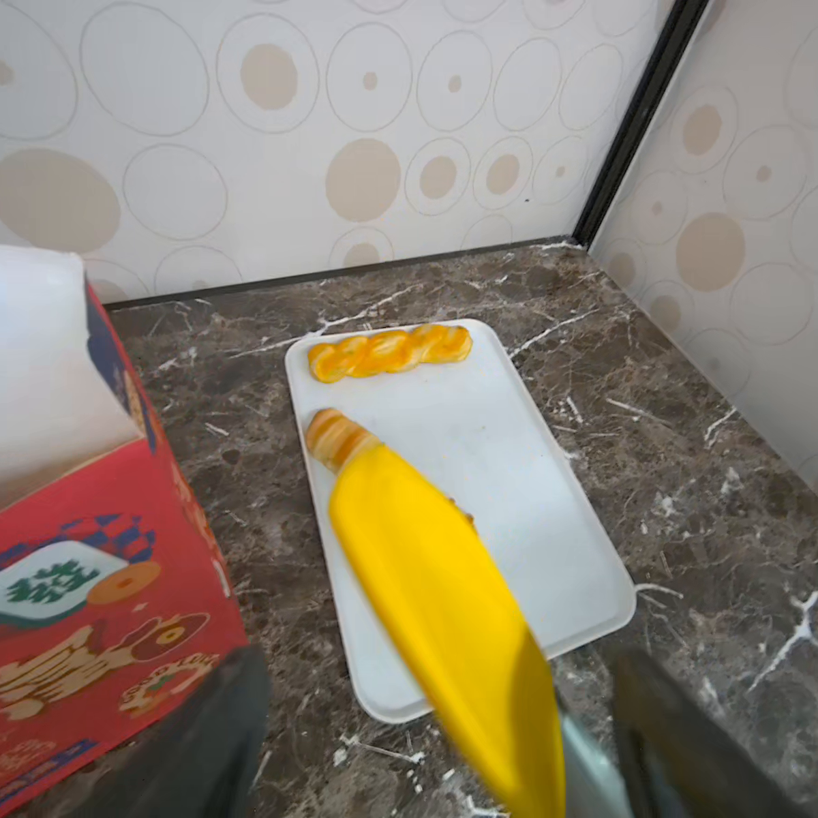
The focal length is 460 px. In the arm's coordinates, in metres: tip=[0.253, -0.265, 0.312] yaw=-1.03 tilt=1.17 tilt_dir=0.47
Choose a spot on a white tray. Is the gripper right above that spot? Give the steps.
White tray: pixel (454, 416)
Spot straight below the gripper: (365, 771)
Offset right in the image ≈ 0.070 m
Offset up in the image ≈ 0.305 m
Image right, in the arm's axes = (cos(yaw), sin(yaw)) = (cos(-1.03), sin(-1.03)) = (0.515, -0.857)
Image up, in the arm's axes = (-sin(yaw), cos(yaw)) = (0.857, 0.515)
Move = offset right × image right + offset up × image up = 0.070 × (0.515, -0.857) + 0.305 × (0.857, 0.515) = (0.297, 0.097) m
Goal = tip + move = (0.253, -0.265) + (0.297, 0.097) = (0.550, -0.168) m
Length of the move = √(0.297² + 0.097²) = 0.312 m
Lined up (within 0.02 m)? 0.312 ≥ 0.02, so no
